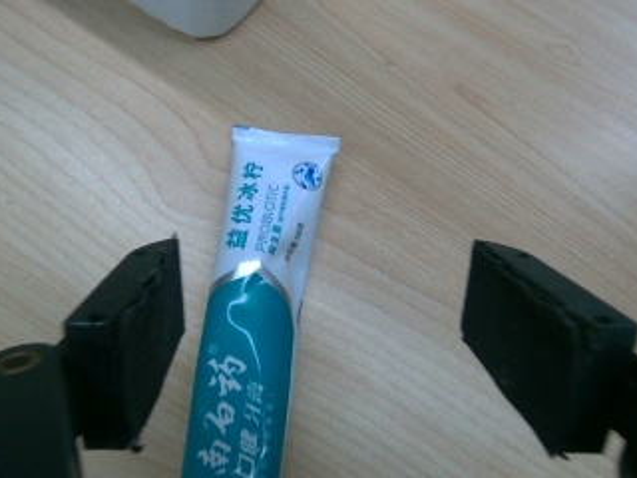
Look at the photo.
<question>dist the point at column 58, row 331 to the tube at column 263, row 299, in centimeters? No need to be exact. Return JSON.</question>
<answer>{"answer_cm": 8}</answer>
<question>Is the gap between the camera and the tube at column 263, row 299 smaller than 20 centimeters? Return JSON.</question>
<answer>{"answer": true}</answer>
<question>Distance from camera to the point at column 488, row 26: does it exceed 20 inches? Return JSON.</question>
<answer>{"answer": false}</answer>
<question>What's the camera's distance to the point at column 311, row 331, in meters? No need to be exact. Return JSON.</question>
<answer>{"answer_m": 0.17}</answer>
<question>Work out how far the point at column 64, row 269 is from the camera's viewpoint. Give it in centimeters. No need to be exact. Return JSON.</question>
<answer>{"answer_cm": 16}</answer>
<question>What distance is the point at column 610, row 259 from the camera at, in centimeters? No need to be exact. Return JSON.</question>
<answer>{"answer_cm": 21}</answer>
